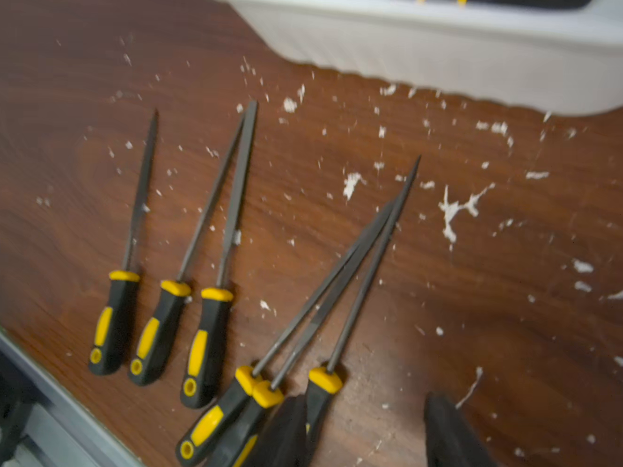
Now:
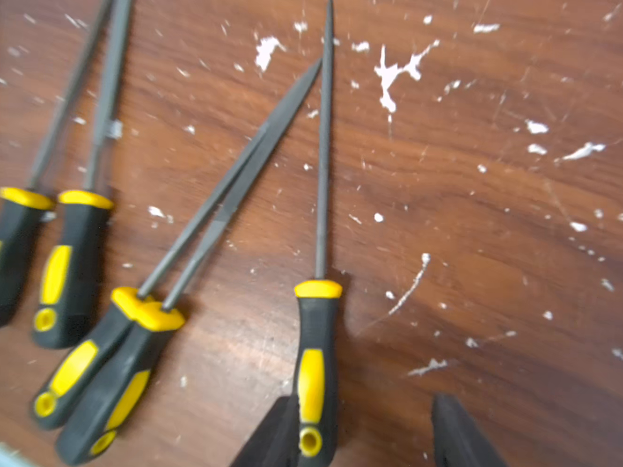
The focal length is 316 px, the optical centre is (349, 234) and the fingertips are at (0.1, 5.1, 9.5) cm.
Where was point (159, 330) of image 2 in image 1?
[267, 406]
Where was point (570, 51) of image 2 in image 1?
[616, 200]
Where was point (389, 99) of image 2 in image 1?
[450, 231]
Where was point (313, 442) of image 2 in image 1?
out of view
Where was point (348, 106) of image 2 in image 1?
[416, 234]
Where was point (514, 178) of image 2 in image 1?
[560, 311]
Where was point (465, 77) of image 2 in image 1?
[517, 217]
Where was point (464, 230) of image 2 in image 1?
[514, 351]
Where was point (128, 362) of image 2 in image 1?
[245, 428]
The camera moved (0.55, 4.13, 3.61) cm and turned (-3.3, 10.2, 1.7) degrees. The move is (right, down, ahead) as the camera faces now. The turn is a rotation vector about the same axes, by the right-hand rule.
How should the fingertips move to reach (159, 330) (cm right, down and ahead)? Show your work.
Match in image 1: (267, 406)
Lens distortion: small, but non-square pixels can throw off triangulation
Estimated depth ≈ 12.7 cm
Right of the camera ≈ -7.7 cm
Down from the camera ≈ 3.6 cm
From the fingertips = (right, down, depth) - fingertips = (-7.7, 3.6, 12.7) - (0.1, 5.1, 9.5) = (-7.8, -1.5, 3.2) cm
Between the fingers? no
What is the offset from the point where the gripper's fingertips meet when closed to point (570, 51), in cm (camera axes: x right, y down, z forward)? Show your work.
Match in image 1: (616, 200)
Lens distortion: small
With the camera's turn undone = (616, 200) rotated by (3.3, -10.2, -1.7) degrees = (532, 180)
Disparity in y = 180 - 51 = 129 px
Pixels from centre = 180 - 234 = -54 px
Depth = (focal length * move down - pixels from centre * move ahead) / disparity = (316 * 4.13 - (-54) * 3.61) / 129 = (1305.08 - (-194.94)) / 129 = 1500.02 / 129 = 11.6 cm
Right of the camera ≈ 8.1 cm
Down from the camera ≈ -6.3 cm
From the fingertips = (right, down, depth) - fingertips = (8.1, -6.3, 11.6) - (0.1, 5.1, 9.5) = (8.0, -11.4, 2.1) cm
Between the fingers? no
